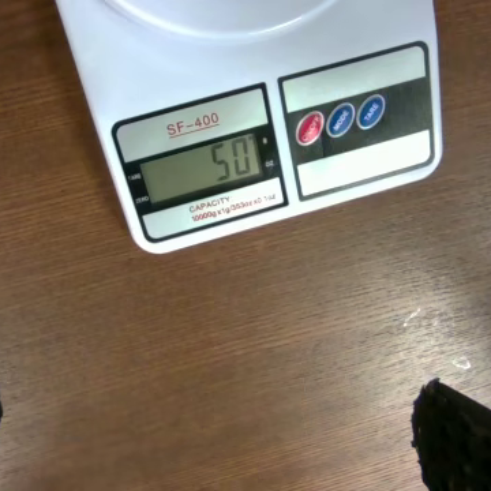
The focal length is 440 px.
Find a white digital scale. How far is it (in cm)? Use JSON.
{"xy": [263, 100], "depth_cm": 19.0}
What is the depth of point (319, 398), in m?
0.249
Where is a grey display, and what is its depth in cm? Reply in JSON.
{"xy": [221, 162], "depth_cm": 19.6}
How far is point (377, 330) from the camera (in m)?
0.243
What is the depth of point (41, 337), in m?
0.224
